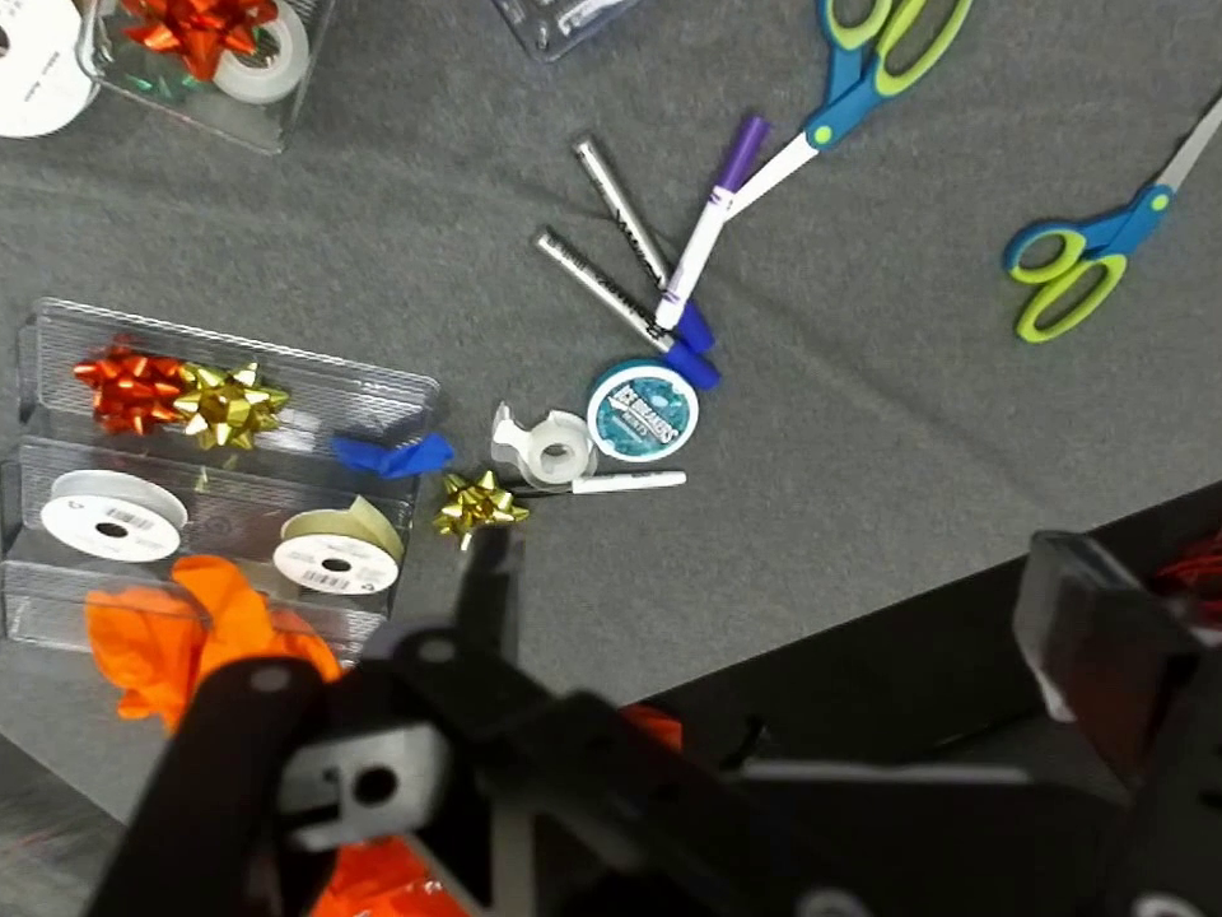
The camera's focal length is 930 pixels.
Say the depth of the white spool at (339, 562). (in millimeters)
Roughly 627 mm.
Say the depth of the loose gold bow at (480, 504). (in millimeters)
Roughly 682 mm.
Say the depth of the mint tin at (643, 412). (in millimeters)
Roughly 651 mm.
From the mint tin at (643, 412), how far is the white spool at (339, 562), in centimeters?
I'd say 23.1 cm.
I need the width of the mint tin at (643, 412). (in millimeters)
Roughly 78 mm.
